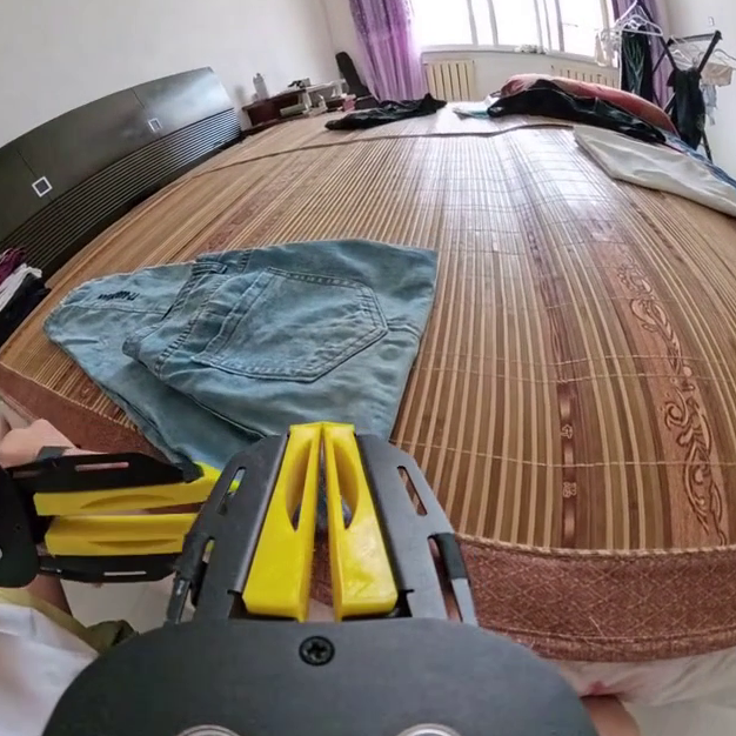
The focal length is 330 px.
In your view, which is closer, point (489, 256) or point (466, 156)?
point (489, 256)

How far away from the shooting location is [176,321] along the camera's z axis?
1.868 feet

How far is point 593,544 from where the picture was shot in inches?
10.65

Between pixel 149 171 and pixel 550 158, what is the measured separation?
3061 mm

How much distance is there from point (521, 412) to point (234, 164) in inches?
86.56

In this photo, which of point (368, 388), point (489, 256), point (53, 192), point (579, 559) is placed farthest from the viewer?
point (53, 192)

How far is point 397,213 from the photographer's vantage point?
845 mm

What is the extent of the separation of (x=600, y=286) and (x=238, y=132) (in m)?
4.230

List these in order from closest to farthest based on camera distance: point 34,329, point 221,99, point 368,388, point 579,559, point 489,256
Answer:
point 579,559 < point 368,388 < point 489,256 < point 34,329 < point 221,99

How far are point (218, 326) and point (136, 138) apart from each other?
120.77 inches

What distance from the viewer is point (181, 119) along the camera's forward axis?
2474 mm

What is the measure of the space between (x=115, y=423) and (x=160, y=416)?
0.487ft

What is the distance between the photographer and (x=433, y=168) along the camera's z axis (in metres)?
1.078

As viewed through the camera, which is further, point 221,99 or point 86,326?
point 221,99

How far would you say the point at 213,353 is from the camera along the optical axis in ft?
1.681

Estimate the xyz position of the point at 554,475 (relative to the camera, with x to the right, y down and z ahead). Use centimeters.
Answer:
(21.7, 11.8, 34.0)

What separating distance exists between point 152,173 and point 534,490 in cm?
344.3

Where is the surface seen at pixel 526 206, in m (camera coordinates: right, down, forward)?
(0.424, -0.424, 0.778)

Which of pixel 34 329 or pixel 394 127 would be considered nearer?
pixel 34 329

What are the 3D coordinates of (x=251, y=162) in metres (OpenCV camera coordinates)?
(-0.661, -1.243, 1.702)

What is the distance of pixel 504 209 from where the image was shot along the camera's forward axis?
0.790 m

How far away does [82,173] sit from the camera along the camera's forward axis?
171.2 centimetres

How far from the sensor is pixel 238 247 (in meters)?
0.882
